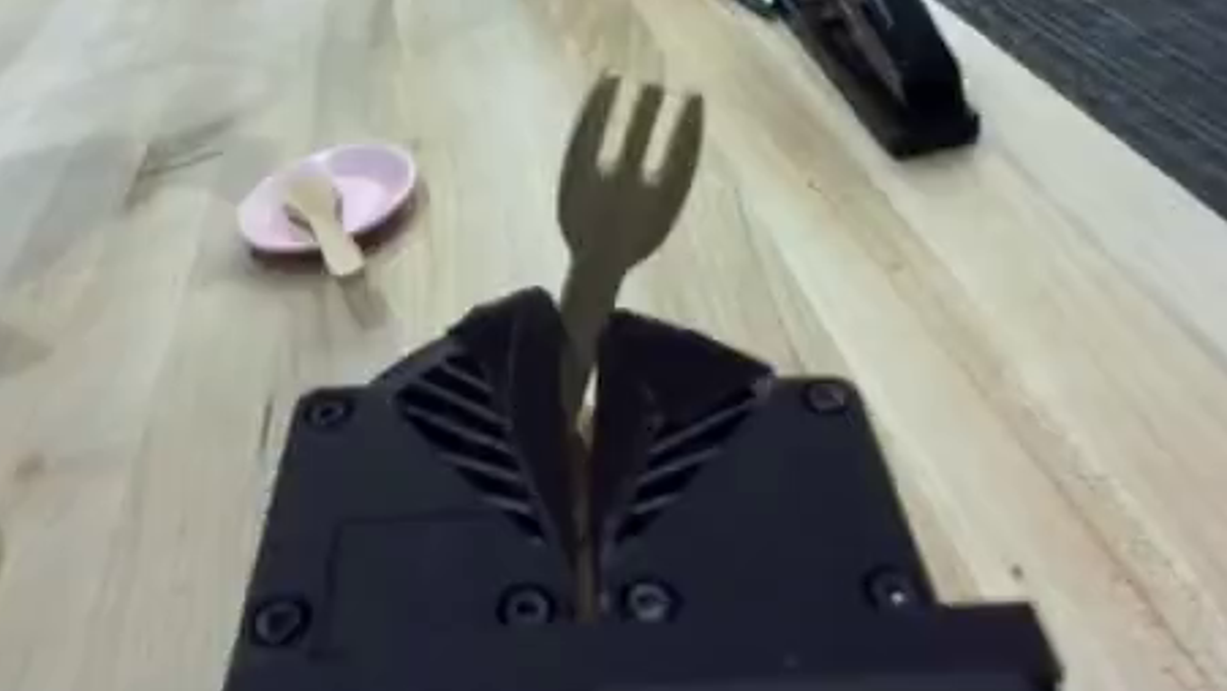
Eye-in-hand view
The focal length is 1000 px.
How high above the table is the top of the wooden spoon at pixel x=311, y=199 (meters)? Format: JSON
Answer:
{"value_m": 0.022}
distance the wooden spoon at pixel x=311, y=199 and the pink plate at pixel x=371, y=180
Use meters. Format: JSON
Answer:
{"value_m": 0.032}
